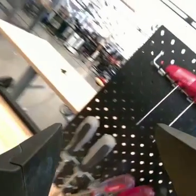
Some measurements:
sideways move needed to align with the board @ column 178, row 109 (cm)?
14.7 centimetres to the right
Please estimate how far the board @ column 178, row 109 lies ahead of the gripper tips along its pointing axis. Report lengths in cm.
About 19.8 centimetres
